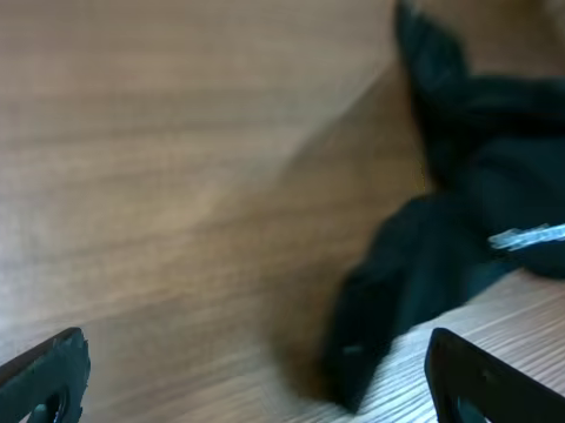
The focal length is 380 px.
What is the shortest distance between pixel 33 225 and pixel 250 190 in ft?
0.629

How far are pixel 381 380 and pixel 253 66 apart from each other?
0.360 meters

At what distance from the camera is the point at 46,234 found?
0.968 ft

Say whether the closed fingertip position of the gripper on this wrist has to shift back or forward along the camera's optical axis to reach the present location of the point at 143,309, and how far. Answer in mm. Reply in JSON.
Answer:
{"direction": "forward", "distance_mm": 213}

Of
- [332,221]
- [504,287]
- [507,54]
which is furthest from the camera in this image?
[507,54]

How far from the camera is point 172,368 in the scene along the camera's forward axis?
304 mm

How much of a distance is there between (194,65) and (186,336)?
0.275 meters

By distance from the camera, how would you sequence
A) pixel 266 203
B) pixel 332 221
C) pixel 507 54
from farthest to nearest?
pixel 507 54, pixel 332 221, pixel 266 203

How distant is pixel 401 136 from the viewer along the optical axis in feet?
1.624

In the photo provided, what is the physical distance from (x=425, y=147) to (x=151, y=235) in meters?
0.364

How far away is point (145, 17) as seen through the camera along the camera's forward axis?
1.294ft

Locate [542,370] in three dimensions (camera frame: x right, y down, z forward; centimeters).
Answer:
(31.0, 19.1, 47.0)

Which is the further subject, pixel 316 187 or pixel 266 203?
pixel 316 187

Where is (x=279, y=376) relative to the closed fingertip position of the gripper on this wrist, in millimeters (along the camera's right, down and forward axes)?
(3, 113, 243)

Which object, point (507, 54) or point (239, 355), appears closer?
point (239, 355)

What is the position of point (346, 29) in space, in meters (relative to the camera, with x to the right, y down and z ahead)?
(0.085, -0.244, 0.516)

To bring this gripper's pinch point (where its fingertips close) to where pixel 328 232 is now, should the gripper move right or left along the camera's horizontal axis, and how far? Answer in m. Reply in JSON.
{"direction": "right", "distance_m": 0.055}

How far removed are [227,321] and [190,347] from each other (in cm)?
3.9

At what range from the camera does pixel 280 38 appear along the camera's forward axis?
18.22 inches

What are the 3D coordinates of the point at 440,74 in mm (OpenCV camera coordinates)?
(226, -196, 557)

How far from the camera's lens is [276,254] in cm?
37.3

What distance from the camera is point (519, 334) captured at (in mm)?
473

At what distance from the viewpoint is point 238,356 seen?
0.328m

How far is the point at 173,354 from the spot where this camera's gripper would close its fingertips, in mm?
243

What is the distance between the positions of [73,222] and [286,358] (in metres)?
0.220

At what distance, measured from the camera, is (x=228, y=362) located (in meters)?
0.324

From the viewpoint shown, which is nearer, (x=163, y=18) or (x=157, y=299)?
(x=157, y=299)
